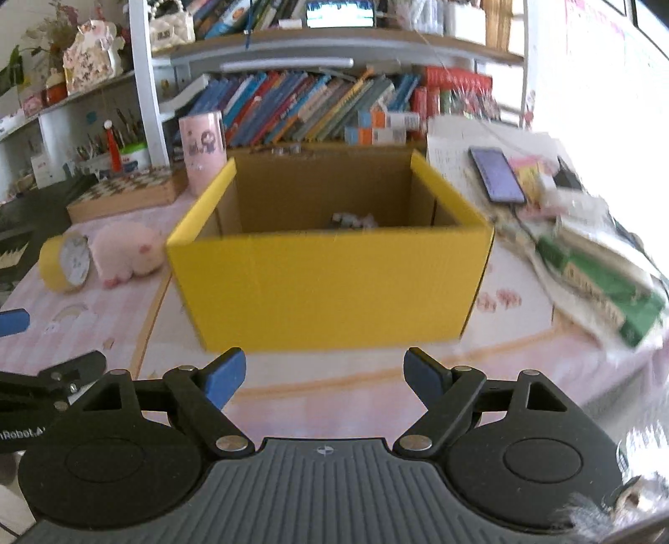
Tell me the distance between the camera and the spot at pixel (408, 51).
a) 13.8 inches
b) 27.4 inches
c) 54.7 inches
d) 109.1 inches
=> b
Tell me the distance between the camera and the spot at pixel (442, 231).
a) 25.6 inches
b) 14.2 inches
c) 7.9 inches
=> c
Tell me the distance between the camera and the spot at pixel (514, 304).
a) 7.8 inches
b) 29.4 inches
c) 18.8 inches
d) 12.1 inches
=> d
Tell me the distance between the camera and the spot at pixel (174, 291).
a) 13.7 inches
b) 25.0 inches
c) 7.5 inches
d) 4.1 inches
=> a
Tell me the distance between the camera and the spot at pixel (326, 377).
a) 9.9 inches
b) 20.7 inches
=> a
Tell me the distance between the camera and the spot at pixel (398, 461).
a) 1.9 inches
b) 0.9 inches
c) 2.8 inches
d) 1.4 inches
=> a
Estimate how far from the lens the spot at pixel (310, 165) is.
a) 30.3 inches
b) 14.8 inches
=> b
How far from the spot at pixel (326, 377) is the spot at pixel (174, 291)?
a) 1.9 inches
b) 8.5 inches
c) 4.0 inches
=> b
